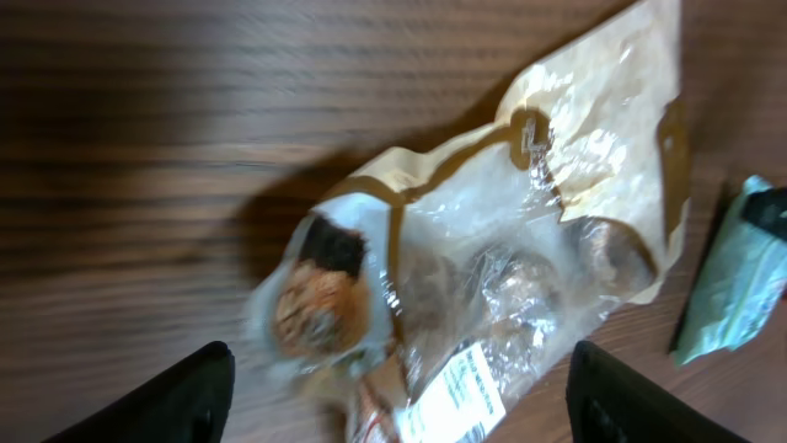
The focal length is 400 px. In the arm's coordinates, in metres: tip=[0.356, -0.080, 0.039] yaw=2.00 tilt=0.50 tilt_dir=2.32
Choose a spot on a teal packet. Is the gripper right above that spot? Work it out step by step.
Teal packet: pixel (742, 282)
Spot straight below the gripper: (357, 322)
Error right in the picture ≈ 0.265 m
Error up in the picture ≈ -0.049 m (measured in the arm's xy plane; from this camera angle, the point appears above the landing spot)
Picture right, in the arm's axes = (cos(yaw), sin(yaw)) = (cos(2.00), sin(2.00)) = (-0.416, 0.909)
Picture up, in the arm's axes = (-sin(yaw), cos(yaw)) = (-0.909, -0.416)
Move = error right × picture right + error up × picture up = 0.265 × (-0.416, 0.909) + (-0.049) × (-0.909, -0.416) = (-0.066, 0.261) m
Goal = tip + move = (0.356, -0.080) + (-0.066, 0.261) = (0.290, 0.181) m
Length of the move = √((-0.066)² + 0.261²) = 0.269 m
Lined up (within 0.02 m)? 0.269 ≥ 0.02, so no
